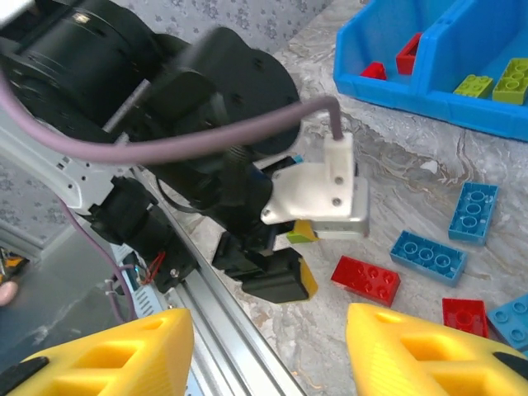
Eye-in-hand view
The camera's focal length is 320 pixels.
Calling sorted(objects, key=lambda o: o.y) on pixel coordinates with y pointing down, which is last, the long green lego at (510, 90) or the light blue plastic brick at (439, 261)?
the light blue plastic brick
Told to pick the object farther right in the photo, which should the robot choose: the red lego at (376, 284) or the long green lego at (510, 90)?
the long green lego
A person faces the camera. To push the red lego at (376, 284) toward the long green lego at (510, 90), which way should they slide it, their left or right?
left
Were the photo reflected across its horizontal midline, where would the light blue plastic brick at (439, 261) end up, left or right?
right
